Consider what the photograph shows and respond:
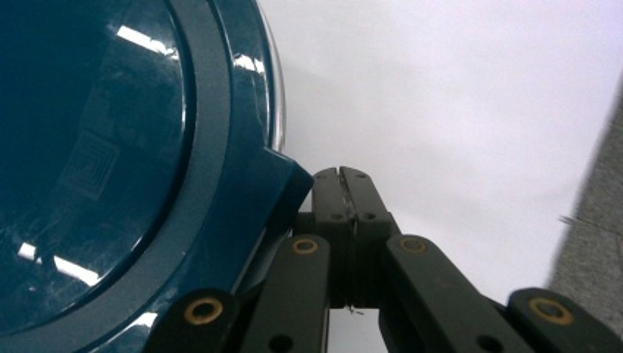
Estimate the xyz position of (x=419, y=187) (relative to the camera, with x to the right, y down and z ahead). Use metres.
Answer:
(0.049, 0.005, 0.146)

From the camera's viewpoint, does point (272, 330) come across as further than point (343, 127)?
No

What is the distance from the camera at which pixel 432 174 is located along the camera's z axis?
146 millimetres

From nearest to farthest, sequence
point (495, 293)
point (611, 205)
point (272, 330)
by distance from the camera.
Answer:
point (272, 330) → point (495, 293) → point (611, 205)

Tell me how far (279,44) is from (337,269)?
115mm

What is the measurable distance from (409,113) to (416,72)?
0.065ft

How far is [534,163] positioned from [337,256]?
0.117 m

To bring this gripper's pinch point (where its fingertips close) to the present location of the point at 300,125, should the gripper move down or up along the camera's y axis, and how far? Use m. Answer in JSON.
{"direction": "up", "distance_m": 0.030}

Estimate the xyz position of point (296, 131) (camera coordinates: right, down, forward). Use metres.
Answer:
(-0.007, -0.021, 0.150)

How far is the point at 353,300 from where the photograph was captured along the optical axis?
0.079 metres

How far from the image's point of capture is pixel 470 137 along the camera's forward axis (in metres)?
0.146

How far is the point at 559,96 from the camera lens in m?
0.144

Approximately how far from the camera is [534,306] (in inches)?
2.20

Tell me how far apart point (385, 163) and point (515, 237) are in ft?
0.218

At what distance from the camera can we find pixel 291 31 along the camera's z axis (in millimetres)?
152

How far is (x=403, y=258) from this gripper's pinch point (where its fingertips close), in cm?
4.8

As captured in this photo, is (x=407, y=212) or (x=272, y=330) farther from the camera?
(x=407, y=212)

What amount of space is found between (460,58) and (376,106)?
1.77 inches

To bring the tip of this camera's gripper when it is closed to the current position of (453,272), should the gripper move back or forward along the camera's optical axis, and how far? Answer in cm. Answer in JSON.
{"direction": "back", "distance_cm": 5.0}

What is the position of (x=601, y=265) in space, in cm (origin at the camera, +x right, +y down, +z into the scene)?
(67.9, 20.9, 74.1)

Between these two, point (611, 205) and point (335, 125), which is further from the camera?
point (611, 205)

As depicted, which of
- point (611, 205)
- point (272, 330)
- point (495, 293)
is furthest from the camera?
point (611, 205)

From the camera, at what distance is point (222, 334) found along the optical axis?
0.050 m

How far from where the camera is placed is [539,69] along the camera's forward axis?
0.476 feet

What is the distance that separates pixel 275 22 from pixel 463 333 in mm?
149

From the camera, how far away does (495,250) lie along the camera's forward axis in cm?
14.2

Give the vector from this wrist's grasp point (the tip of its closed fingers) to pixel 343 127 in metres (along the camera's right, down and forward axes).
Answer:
(0.006, -0.029, 0.036)
